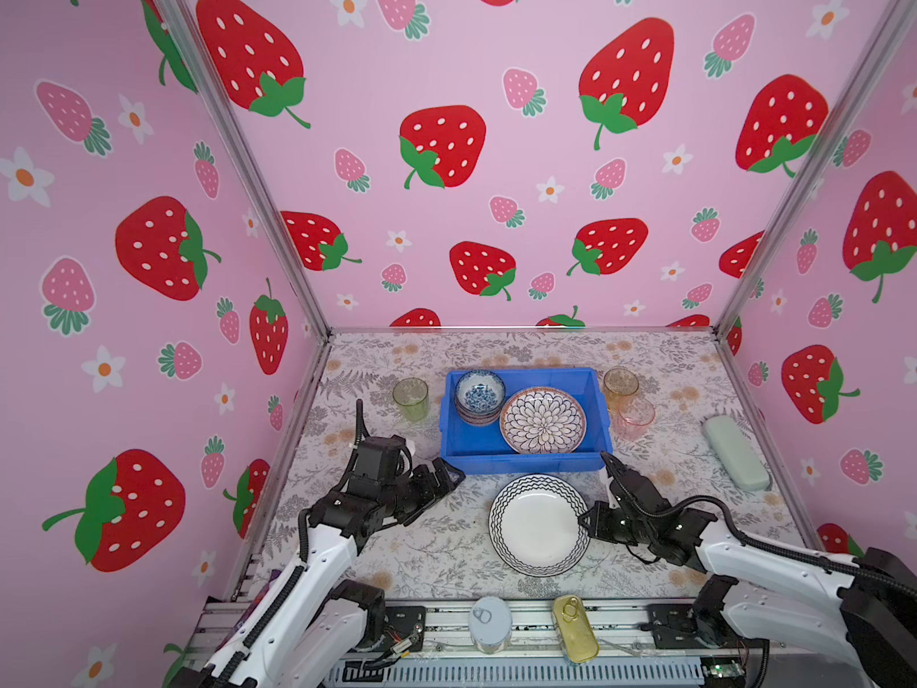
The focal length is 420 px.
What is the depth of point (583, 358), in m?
1.182
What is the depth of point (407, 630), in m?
0.749
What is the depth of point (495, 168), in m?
0.921
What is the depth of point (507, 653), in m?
0.734
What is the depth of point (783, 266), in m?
1.011
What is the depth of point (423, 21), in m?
0.727
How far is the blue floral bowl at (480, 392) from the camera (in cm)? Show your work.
Opposite edges: (456, 392), (504, 392)
Physical size ≈ 11.4 cm
Apparent size = 504 - 456 = 48 px
Depth = focal length * physical size / apparent size = 420 * 11.4 / 48 = 99.8 cm
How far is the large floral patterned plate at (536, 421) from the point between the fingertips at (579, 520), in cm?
26.0
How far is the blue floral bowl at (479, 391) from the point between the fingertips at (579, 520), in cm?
36.4
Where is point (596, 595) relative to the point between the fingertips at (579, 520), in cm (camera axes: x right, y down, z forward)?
2.1, 12.2, -6.2
